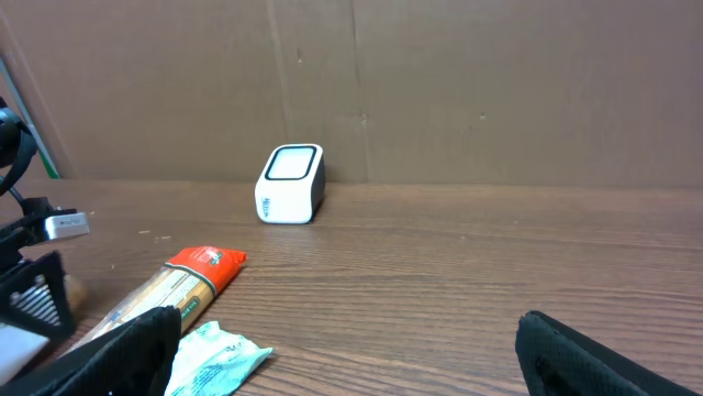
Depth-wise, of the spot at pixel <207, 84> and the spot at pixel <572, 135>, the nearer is the spot at pixel <572, 135>.
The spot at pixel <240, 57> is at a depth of 0.638 m.
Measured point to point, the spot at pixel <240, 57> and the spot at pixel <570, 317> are 0.623 m apart.
